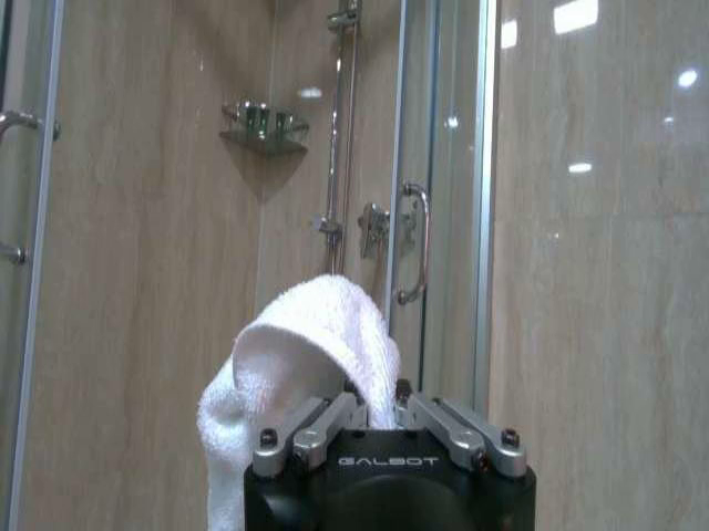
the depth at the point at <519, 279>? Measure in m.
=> approx. 0.866 m
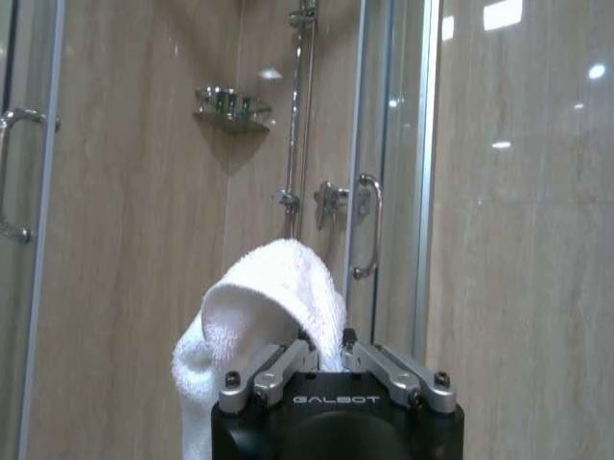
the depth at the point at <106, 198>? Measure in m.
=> approx. 0.928 m
